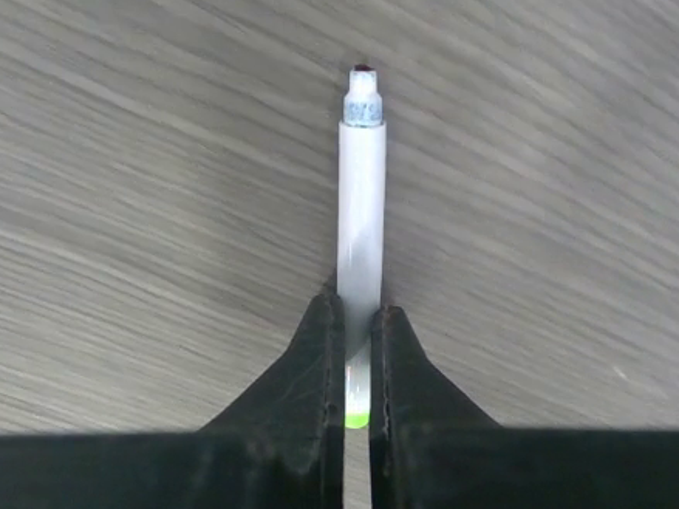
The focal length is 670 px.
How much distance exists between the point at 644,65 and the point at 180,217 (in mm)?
99

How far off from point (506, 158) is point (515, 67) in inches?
0.74

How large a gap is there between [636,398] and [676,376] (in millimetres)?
12

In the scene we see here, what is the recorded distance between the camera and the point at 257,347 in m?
0.155

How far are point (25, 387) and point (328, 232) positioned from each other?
0.257ft

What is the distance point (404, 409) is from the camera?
86 mm

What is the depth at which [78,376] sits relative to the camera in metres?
0.155

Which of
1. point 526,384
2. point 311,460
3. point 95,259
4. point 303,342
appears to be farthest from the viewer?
point 526,384

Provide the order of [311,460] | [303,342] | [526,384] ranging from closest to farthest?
[311,460] → [303,342] → [526,384]

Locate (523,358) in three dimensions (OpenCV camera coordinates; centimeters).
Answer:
(4.5, 2.5, 16.1)

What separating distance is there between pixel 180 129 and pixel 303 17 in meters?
0.032

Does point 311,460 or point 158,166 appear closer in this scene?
point 311,460

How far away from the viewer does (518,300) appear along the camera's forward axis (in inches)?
6.05

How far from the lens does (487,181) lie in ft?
0.459

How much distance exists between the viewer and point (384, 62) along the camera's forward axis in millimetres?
127

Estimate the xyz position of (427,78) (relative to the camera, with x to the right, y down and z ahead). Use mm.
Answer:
(17, -34, 129)

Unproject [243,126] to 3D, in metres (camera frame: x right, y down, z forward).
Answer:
(-0.018, -0.025, 0.131)

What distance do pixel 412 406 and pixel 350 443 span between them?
0.012 m

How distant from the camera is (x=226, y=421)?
85 mm

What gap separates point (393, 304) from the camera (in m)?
0.152

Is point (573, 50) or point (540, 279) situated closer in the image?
point (573, 50)

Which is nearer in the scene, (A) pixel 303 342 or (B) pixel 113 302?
(A) pixel 303 342

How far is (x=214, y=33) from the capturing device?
0.403 ft
